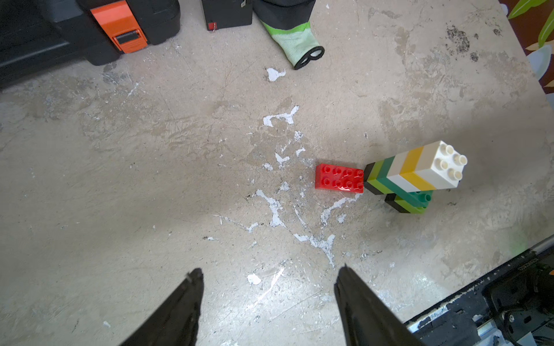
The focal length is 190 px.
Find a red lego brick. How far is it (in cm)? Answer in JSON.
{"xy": [337, 178], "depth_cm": 26.8}
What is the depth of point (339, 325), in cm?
25.4
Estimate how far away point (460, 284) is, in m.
0.29
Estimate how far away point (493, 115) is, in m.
0.36
